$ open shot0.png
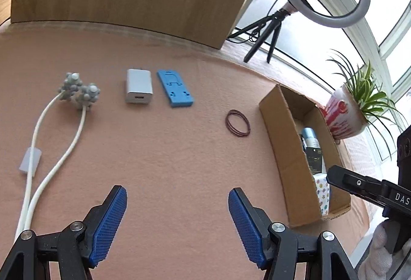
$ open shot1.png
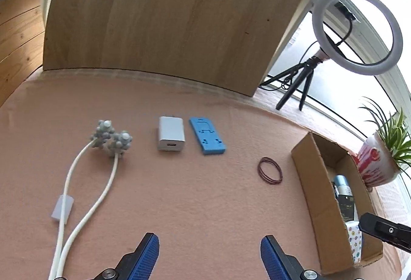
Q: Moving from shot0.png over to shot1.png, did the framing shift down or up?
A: up
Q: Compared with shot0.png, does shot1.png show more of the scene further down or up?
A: up
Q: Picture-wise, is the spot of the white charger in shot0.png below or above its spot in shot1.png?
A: above
